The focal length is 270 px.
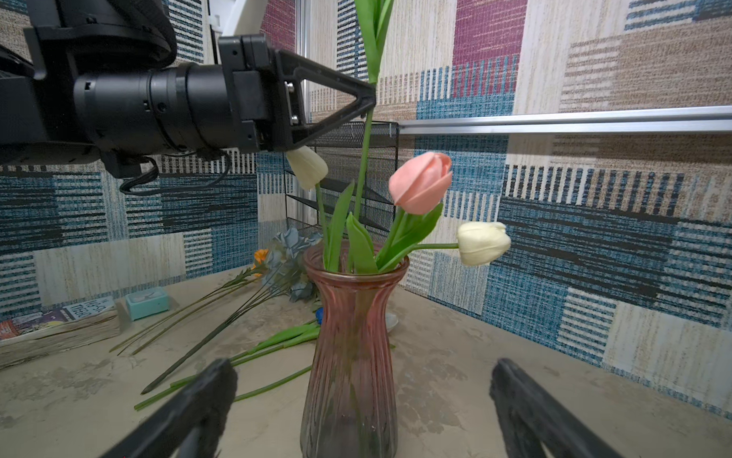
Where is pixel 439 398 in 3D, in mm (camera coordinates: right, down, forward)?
(102, 222, 386)

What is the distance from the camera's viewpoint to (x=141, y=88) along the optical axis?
0.580ft

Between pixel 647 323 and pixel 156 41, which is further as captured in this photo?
pixel 647 323

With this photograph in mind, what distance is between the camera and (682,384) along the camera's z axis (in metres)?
0.439

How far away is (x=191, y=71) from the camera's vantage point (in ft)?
0.604

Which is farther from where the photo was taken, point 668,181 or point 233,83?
point 668,181

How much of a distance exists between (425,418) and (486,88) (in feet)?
1.842

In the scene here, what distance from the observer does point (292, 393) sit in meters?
0.376

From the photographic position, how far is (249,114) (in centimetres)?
17.0

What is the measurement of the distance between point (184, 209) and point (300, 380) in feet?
1.810

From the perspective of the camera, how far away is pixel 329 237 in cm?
24.0

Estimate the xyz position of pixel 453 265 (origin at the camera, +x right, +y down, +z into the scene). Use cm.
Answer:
(21.0, 8.2, 65.8)

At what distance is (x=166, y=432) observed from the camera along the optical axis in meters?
0.065

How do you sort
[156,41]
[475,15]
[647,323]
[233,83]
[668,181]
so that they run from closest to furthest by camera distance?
1. [233,83]
2. [156,41]
3. [668,181]
4. [647,323]
5. [475,15]

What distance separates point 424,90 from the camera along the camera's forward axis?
2.083 feet

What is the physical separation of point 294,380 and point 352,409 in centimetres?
17.6

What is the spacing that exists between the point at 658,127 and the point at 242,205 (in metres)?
0.898

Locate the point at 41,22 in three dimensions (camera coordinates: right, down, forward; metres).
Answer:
(-0.208, -0.124, 0.168)

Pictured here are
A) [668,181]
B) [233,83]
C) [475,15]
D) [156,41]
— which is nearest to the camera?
[233,83]

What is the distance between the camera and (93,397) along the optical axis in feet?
1.141

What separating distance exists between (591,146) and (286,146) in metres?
0.527

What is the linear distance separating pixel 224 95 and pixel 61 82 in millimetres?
107
